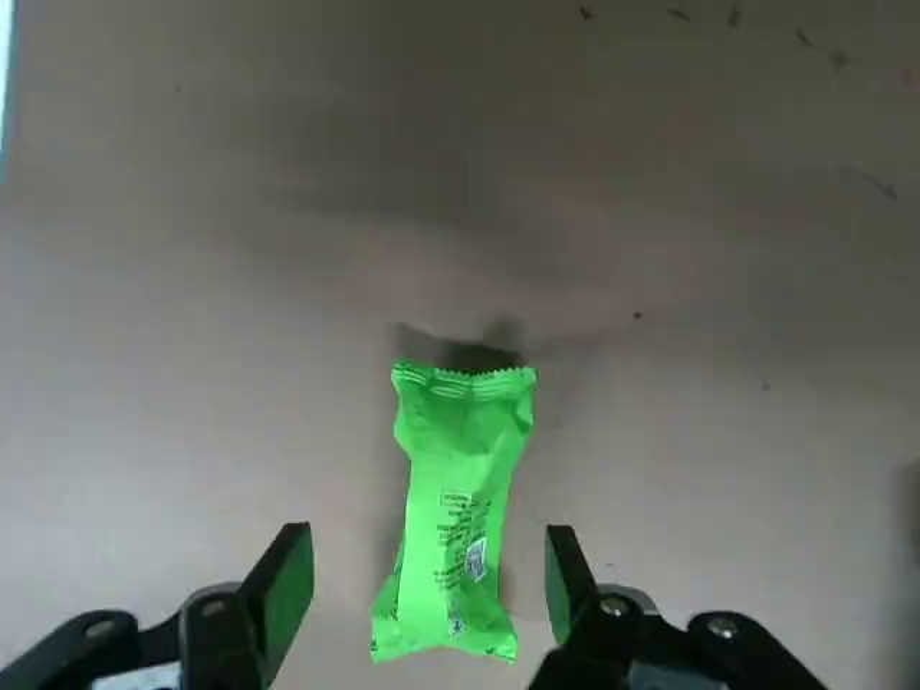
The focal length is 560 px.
* **the green chips forward separation from the jaw tips along the gripper's pointing direction:** 0.030 m
* **sideways alignment to the green chips:** 0.006 m right
